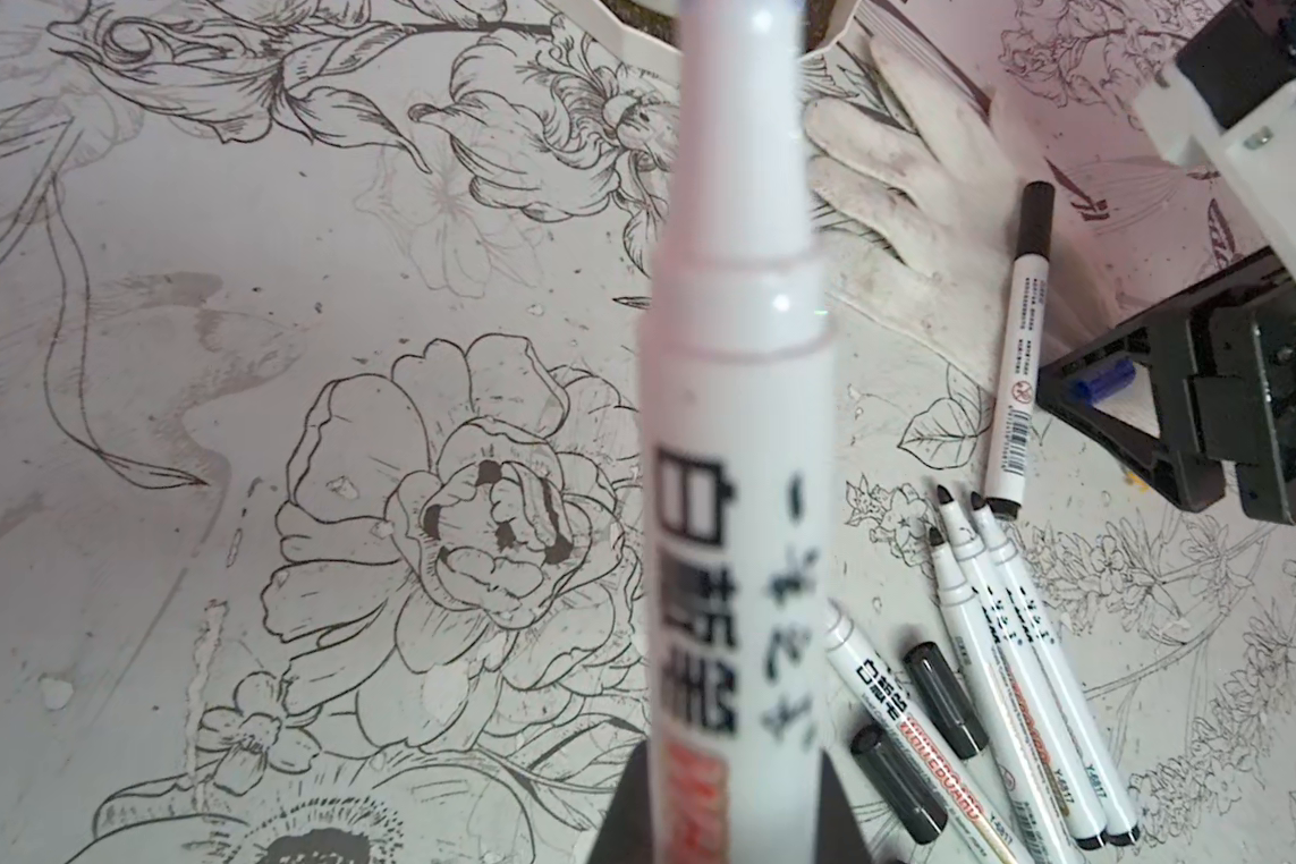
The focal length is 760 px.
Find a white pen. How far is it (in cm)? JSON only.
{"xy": [736, 329], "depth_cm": 4.7}
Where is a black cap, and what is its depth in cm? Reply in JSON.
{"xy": [940, 688], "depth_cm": 25.4}
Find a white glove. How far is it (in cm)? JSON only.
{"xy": [932, 192], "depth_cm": 31.9}
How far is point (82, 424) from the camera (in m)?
0.18
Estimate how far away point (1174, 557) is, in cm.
34.2
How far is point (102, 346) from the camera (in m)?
0.18
